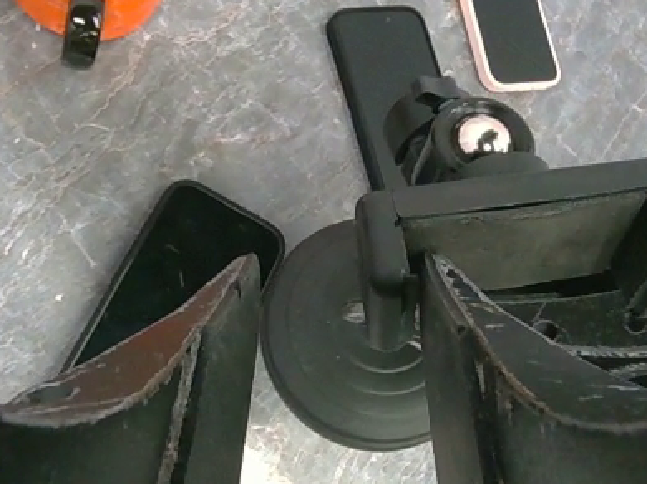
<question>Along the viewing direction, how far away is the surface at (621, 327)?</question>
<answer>About 20.2 cm.</answer>
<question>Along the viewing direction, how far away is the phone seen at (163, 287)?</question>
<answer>About 34.0 cm.</answer>
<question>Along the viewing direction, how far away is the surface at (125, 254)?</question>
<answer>About 34.4 cm.</answer>
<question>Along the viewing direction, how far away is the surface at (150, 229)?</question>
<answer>About 34.2 cm.</answer>
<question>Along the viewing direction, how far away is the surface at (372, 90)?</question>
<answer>About 41.7 cm.</answer>
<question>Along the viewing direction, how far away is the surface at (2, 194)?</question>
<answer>About 32.4 cm.</answer>
